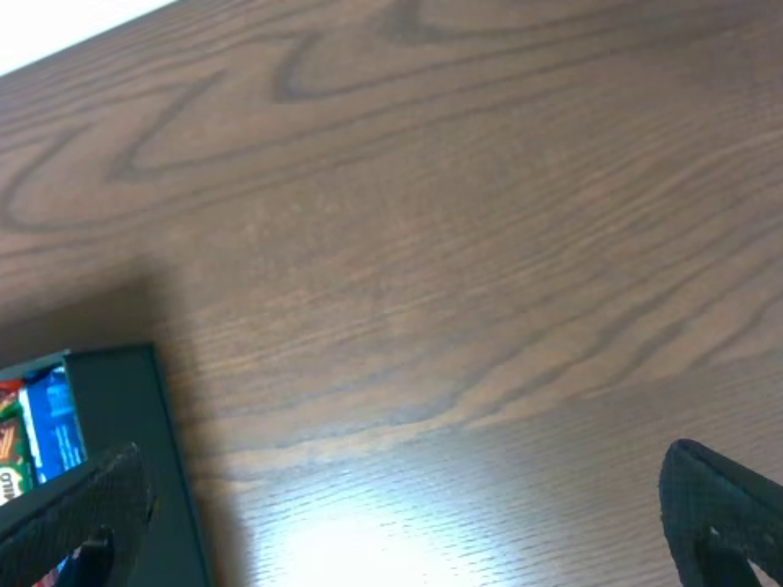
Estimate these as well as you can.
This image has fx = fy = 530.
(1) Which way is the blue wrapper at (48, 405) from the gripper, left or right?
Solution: Left
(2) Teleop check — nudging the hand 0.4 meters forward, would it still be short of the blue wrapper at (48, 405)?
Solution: No
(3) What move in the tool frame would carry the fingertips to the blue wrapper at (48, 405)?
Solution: Left: 0.208 meters; down: 0.120 meters; forward: 0.182 meters
